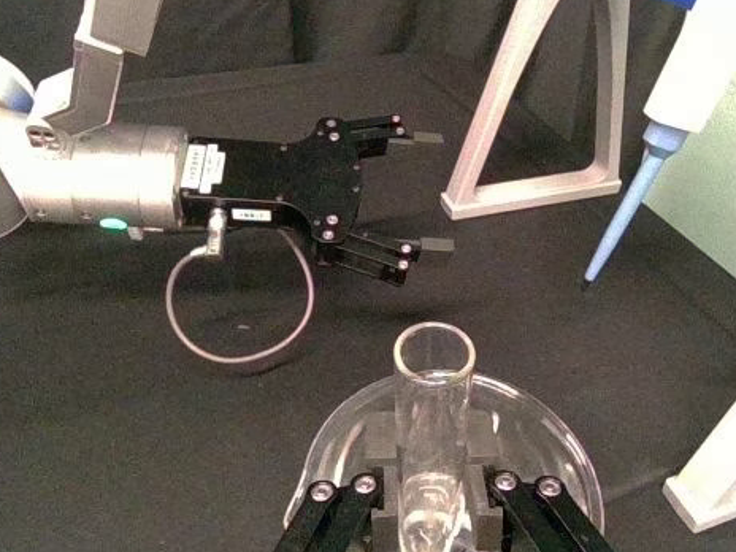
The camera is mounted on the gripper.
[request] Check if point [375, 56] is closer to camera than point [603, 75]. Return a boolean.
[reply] False
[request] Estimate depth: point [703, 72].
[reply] 27.4 cm
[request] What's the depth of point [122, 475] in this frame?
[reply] 33.5 cm
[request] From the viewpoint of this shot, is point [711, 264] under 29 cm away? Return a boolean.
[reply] False
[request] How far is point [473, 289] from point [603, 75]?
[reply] 20.5 cm
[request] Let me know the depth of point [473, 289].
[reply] 45.3 cm
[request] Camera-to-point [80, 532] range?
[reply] 31.3 cm
